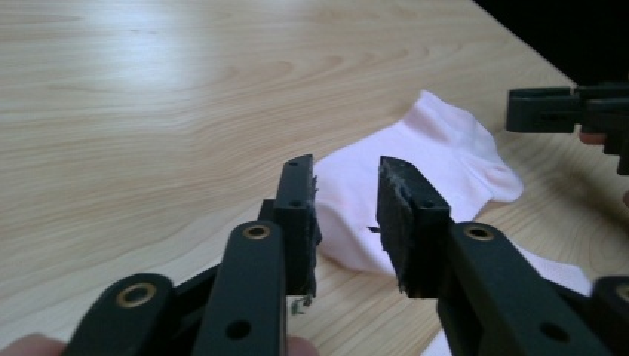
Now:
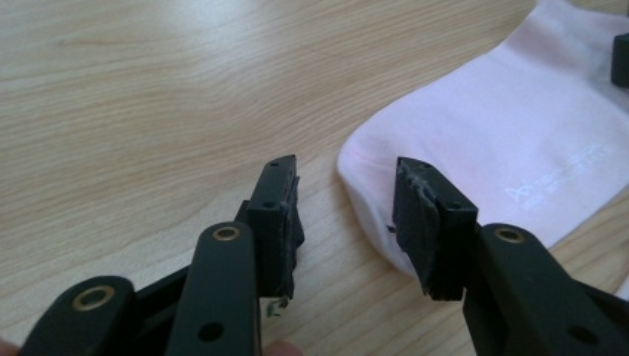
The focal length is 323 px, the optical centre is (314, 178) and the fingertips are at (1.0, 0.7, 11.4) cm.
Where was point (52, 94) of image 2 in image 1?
[46, 128]
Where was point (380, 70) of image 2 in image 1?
[318, 133]
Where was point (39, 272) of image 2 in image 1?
[35, 277]
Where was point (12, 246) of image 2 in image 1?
[10, 255]
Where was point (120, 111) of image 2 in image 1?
[110, 148]
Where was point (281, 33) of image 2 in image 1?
[243, 99]
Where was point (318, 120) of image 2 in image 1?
[273, 166]
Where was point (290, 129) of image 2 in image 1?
[252, 172]
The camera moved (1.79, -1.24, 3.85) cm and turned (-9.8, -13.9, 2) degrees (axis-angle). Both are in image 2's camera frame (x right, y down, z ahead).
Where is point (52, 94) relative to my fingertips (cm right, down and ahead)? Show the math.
Match in image 1: (46, 128)
Lens distortion: small
Corrected for the turn = (46, 128) rotated by (9.8, 13.9, -2) degrees = (149, 88)
Disparity in x = 149 - 52 = 97 px
Pixels from centre = 149 - 314 = -165 px
Depth = (focal length · move right - pixels from centre · move ahead) / disparity = (323 · 1.79 - (-165) · 3.85) / 97 = (578.17 - (-635.25)) / 97 = 1213.42 / 97 = 12.5 cm
Right of the camera ≈ -10.3 cm
Down from the camera ≈ -3.3 cm
From the fingertips = (right, down, depth) - fingertips = (-10.3, -3.3, 12.5) - (1.0, 0.7, 11.4) = (-11.3, -4.0, 1.1) cm
Would the fingertips close on that exact spot? no
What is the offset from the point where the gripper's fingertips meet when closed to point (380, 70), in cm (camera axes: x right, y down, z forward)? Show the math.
Match in image 1: (318, 133)
Lens distortion: small
Corrected for the turn = (318, 133) rotated by (9.8, 13.9, -2) degrees = (397, 70)
Disparity in x = 397 - 380 = 17 px
Pixels from centre = 397 - 314 = 83 px
Depth = (focal length · move right - pixels from centre · move ahead) / disparity = (323 · 1.79 - 83 · 3.85) / 17 = (578.17 - 319.55) / 17 = 258.62 / 17 = 15.2 cm
Right of the camera = (x - centre x) · depth / focal length = (380 - 314) · 15.2 / 323 = 3.1 cm
Down from the camera = (y - centre y) · depth / focal length = (70 - 178) · 15.2 / 323 = -5.1 cm
From the fingertips = (right, down, depth) - fingertips = (3.1, -5.1, 15.2) - (1.0, 0.7, 11.4) = (2.1, -5.8, 3.8) cm
Would the fingertips close on that exact spot? no
